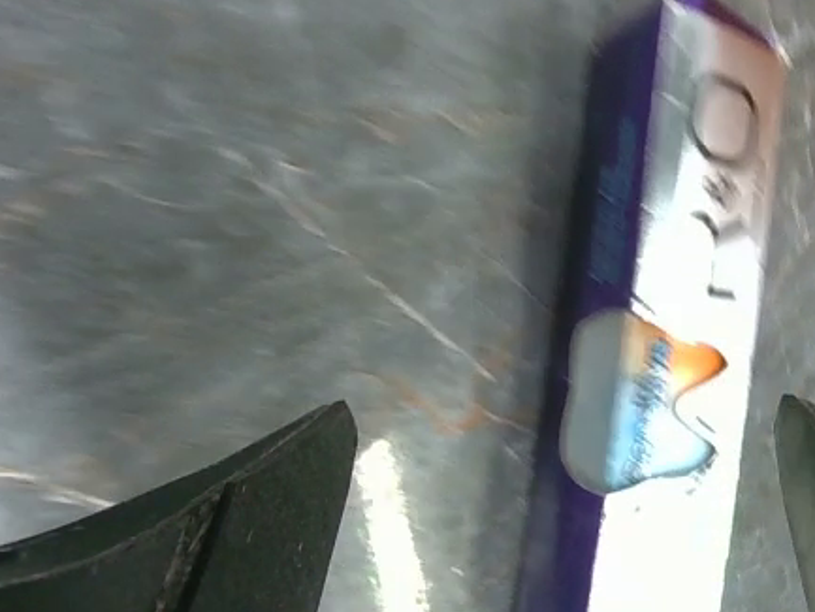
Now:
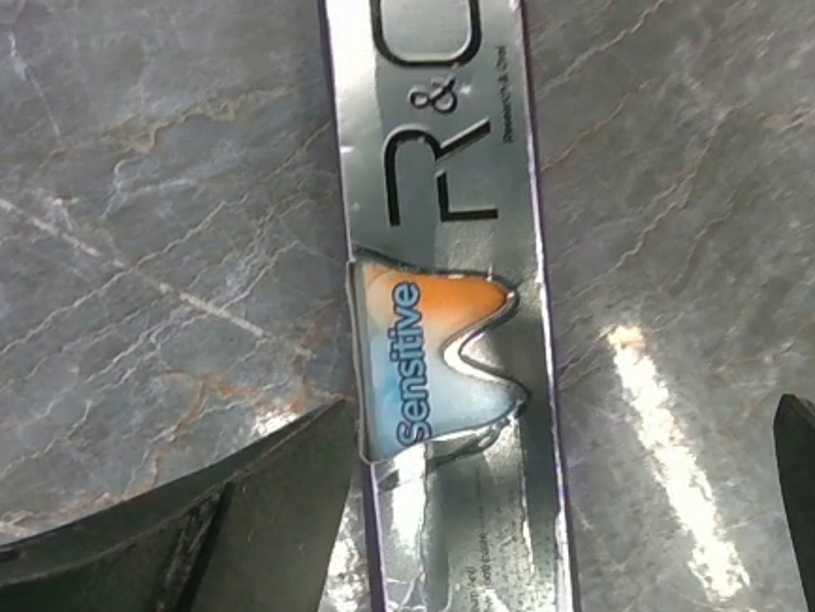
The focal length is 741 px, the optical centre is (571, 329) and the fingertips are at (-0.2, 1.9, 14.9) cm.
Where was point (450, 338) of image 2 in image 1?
[681, 393]
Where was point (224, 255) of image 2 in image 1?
[434, 262]
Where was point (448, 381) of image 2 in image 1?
[670, 431]
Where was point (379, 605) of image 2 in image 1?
out of view
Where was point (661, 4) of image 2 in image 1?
[789, 138]
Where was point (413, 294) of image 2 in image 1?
[662, 349]
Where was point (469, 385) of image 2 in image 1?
[684, 437]
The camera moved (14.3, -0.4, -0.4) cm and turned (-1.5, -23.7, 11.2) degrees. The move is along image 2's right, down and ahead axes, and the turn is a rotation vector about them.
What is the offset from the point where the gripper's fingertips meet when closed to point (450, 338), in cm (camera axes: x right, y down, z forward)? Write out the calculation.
Match in image 1: (681, 393)
Lens distortion: small
With the camera's turn undone = (681, 393) rotated by (1.5, 23.7, -11.2) degrees = (1045, 322)
Parallax in x = 1045 − 450 = 595 px
Pixels from centre = 1045 − 571 = 474 px
Depth = (focal length × move right − pixels from centre × move ahead) / parallax = (741 × 14.3 − 474 × (-0.4)) / 595 = (10596.3 − (-189.6)) / 595 = 10785.9 / 595 = 18.1 cm
Right of the camera = (x − centre x) × depth / focal length = (450 − 571) × 18.1 / 741 = -3.0 cm
Down from the camera = (y − centre y) × depth / focal length = (338 − 329) × 18.1 / 741 = 0.2 cm
From the fingertips = (right, down, depth) − fingertips = (-3.0, 0.2, 18.1) − (-0.2, 1.9, 14.9) = (-2.8, -1.7, 3.2) cm
Would the fingertips close on that exact spot? no
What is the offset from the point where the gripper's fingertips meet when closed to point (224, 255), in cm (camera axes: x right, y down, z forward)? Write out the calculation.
Match in image 1: (434, 262)
Lens distortion: small
With the camera's turn undone = (434, 262) rotated by (1.5, 23.7, -11.2) degrees = (731, 239)
Parallax in x = 731 − 224 = 507 px
Pixels from centre = 731 − 571 = 160 px
Depth = (focal length × move right − pixels from centre × move ahead) / parallax = (741 × 14.3 − 160 × (-0.4)) / 507 = (10596.3 − (-64)) / 507 = 10660.3 / 507 = 21.0 cm
Right of the camera = (x − centre x) × depth / focal length = (224 − 571) × 21.0 / 741 = -9.8 cm
Down from the camera = (y − centre y) × depth / focal length = (255 − 329) × 21.0 / 741 = -2.1 cm
From the fingertips = (right, down, depth) − fingertips = (-9.8, -2.1, 21.0) − (-0.2, 1.9, 14.9) = (-9.6, -4.0, 6.1) cm
Would the fingertips close on that exact spot? no
